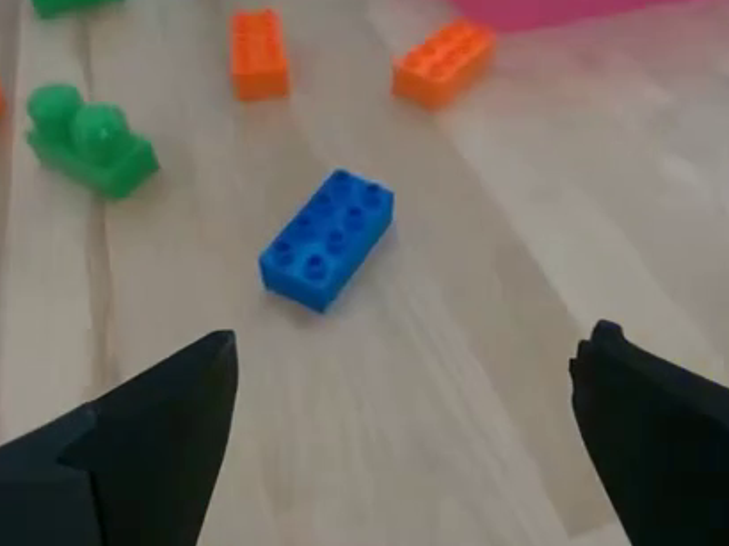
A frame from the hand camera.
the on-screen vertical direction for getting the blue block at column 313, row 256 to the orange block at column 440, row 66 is up
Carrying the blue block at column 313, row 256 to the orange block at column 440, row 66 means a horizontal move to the right in the frame.
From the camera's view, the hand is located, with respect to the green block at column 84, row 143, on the right.
